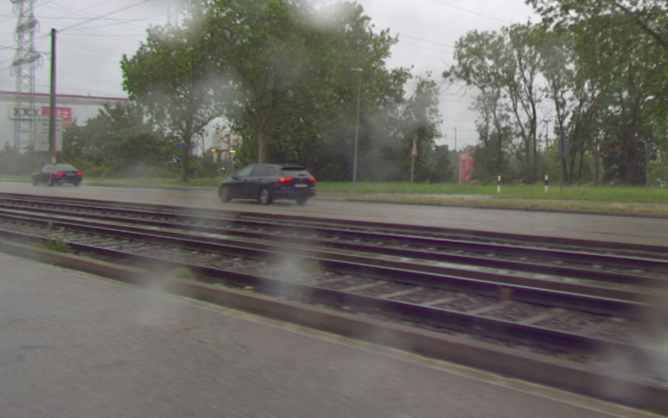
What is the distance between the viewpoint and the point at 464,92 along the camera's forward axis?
5754cm

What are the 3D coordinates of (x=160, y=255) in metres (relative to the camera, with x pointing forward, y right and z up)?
(13.25, -2.96, -0.76)

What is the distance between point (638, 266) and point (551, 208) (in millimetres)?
15018

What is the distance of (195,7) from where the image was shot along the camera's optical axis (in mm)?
43169

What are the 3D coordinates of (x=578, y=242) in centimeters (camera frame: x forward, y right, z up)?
(1313, 464, -65)

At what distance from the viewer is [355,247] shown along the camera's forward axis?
14.1 m

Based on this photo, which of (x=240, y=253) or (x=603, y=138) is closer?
(x=240, y=253)

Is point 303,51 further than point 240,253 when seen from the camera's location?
Yes

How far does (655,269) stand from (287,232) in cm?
865

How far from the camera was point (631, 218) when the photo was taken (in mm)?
20392

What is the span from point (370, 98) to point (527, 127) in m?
22.2

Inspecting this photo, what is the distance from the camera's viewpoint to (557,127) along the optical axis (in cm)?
6368

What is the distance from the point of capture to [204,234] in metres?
15.9

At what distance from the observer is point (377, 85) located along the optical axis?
47.1 metres

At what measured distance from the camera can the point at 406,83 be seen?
67.1 metres

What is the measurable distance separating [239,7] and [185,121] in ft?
31.9

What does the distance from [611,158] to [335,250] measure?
181 feet

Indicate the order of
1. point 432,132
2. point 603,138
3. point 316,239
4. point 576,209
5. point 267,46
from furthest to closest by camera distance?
1. point 432,132
2. point 603,138
3. point 267,46
4. point 576,209
5. point 316,239

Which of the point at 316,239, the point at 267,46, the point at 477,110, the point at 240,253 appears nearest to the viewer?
the point at 240,253

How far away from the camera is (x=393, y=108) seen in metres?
65.4

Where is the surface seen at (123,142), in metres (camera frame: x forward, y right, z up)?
(75.38, -20.59, 6.62)

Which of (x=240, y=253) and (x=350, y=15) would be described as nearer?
(x=240, y=253)

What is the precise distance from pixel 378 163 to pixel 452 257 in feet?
214
